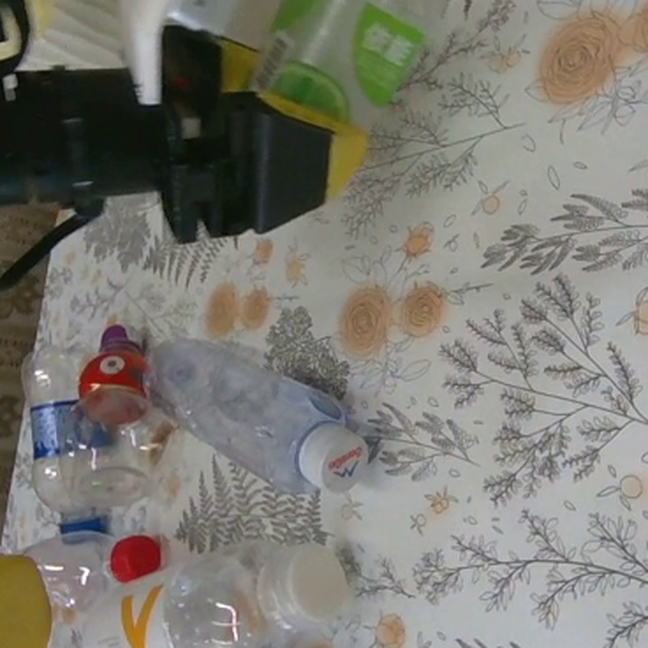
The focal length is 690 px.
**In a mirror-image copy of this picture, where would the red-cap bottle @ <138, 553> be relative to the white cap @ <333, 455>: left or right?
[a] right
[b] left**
[a] right

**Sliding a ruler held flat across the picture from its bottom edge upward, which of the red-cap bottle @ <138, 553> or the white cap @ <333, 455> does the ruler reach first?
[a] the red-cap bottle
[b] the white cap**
[a] the red-cap bottle

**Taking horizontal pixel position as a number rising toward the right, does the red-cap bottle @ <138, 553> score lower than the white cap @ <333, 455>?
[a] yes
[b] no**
[a] yes

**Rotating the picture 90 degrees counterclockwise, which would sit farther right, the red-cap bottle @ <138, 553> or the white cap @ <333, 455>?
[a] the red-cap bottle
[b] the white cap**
[a] the red-cap bottle

